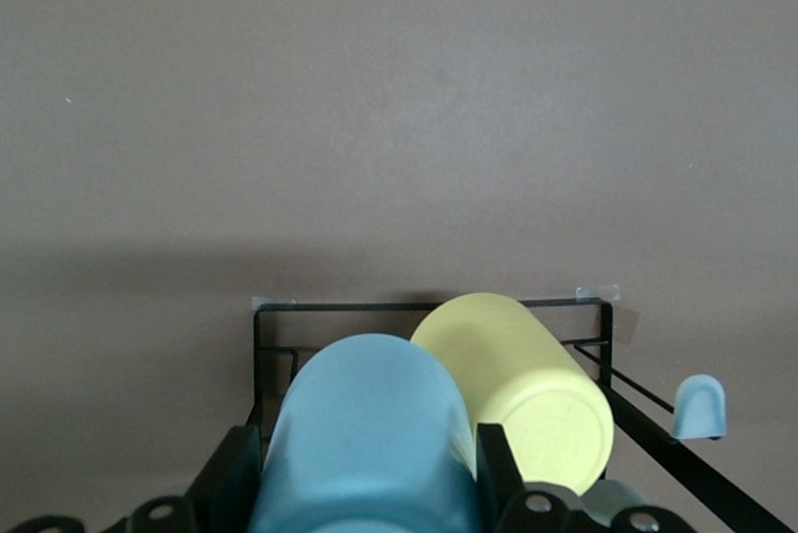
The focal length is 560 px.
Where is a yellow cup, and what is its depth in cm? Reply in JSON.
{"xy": [518, 379], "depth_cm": 20.3}
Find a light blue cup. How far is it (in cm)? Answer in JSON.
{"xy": [367, 494], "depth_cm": 11.9}
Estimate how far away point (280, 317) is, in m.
0.352
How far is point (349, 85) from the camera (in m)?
0.344
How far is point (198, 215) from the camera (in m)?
0.341
